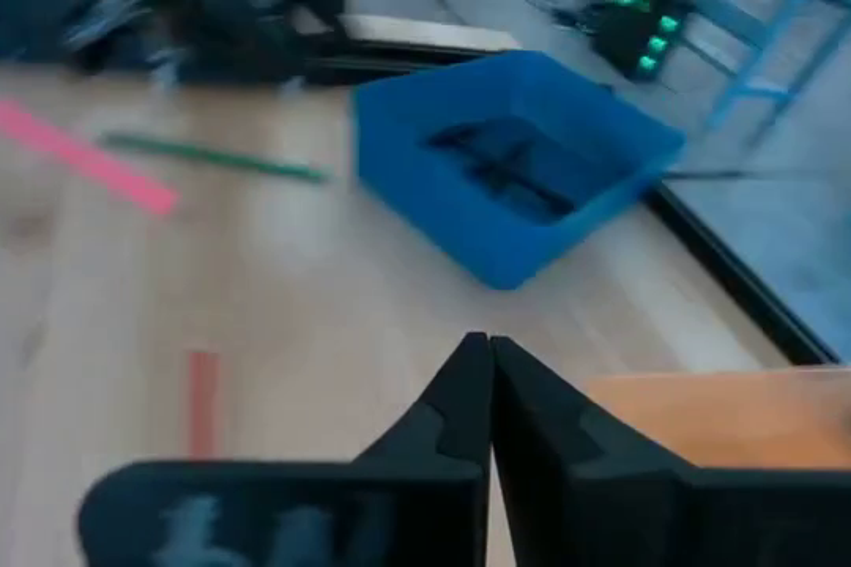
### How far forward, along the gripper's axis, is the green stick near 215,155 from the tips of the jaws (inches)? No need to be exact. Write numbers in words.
twelve inches

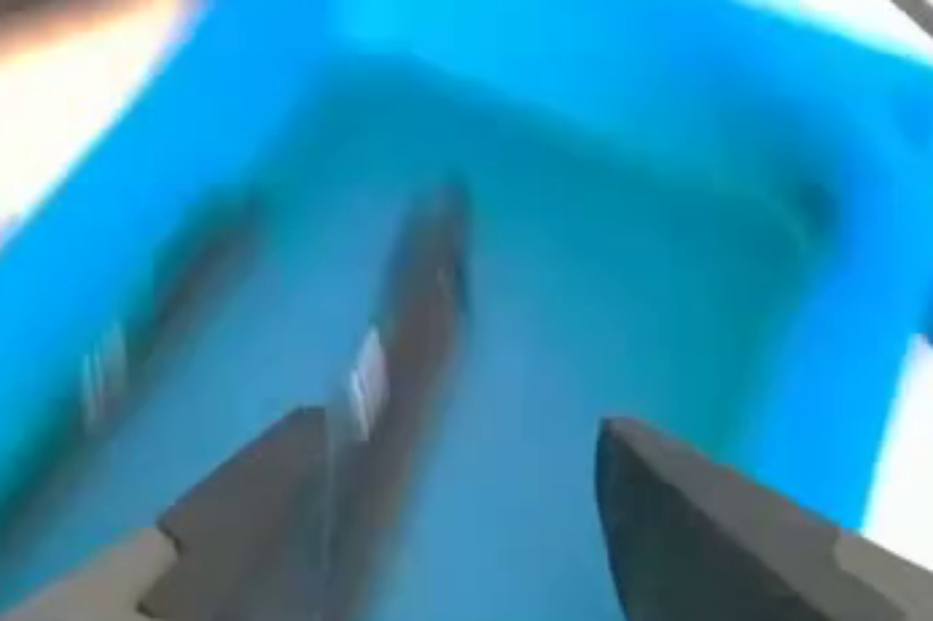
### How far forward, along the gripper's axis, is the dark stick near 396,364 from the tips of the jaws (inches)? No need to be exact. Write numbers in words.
five inches

